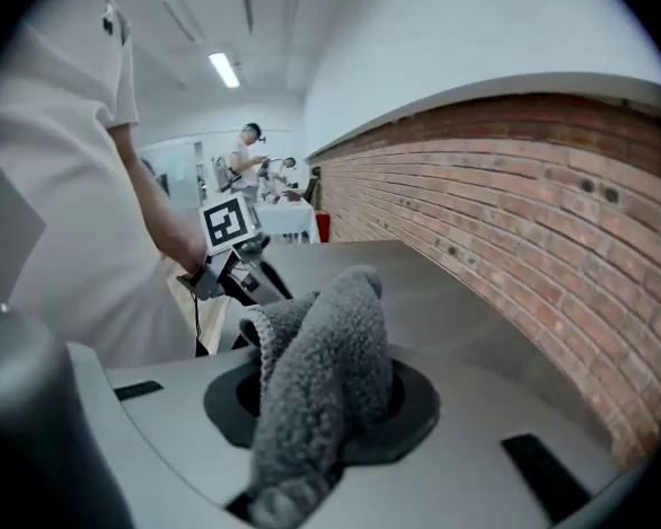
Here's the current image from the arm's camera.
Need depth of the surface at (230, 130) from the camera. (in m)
3.0

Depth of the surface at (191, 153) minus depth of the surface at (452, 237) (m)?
2.3

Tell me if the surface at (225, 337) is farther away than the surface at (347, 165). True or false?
False.

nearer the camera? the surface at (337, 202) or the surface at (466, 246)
surface at (466, 246)

